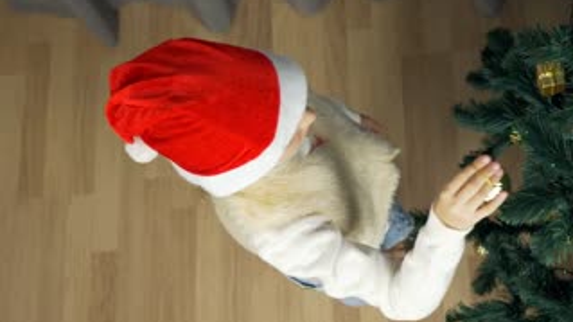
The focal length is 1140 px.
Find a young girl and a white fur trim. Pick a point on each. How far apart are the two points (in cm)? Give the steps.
Young girl: at (297, 173), depth ~ 171.4 cm
White fur trim: at (281, 135), depth ~ 157.6 cm
Offset in the image plane ~ 5.7 cm
Depth offset = 171.4 - 157.6 = 13.8 cm
Straight-line distance = sqrt(offset in the image plane**2 + depth offset**2) = sqrt(5.7**2 + 13.8**2) = 14.9 cm
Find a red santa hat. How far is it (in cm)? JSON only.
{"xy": [209, 110], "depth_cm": 148.7}
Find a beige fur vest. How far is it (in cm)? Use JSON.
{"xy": [322, 184], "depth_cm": 175.6}
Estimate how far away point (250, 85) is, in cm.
153.7
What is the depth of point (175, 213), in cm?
251.8
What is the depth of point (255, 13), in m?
2.602
